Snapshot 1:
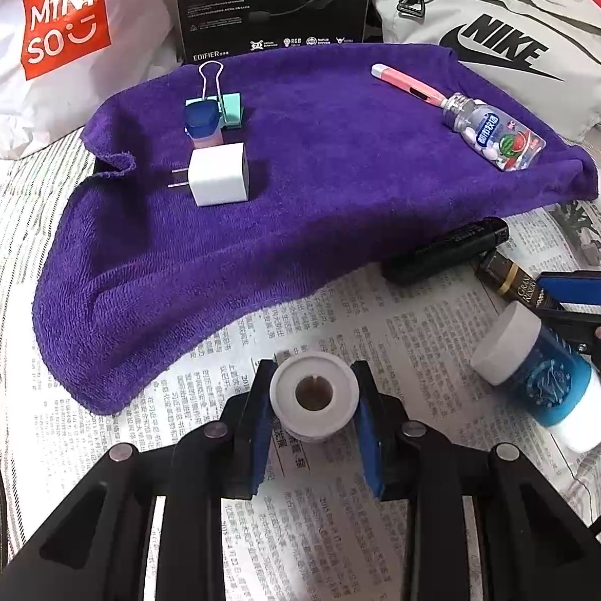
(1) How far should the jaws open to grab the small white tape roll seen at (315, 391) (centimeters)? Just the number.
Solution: 2.8
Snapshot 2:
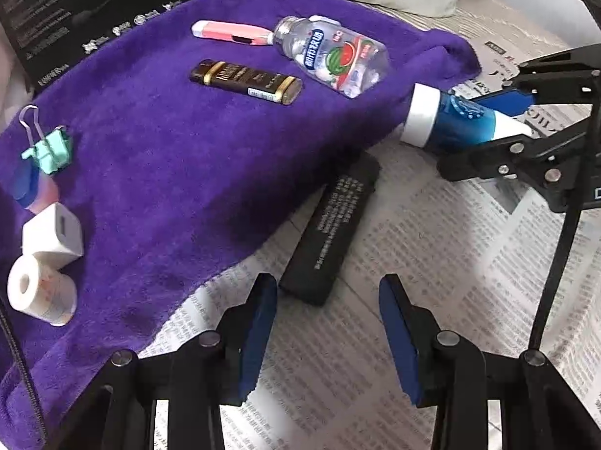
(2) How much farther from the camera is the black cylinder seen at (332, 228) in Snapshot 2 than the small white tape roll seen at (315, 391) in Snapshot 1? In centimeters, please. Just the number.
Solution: 2.8
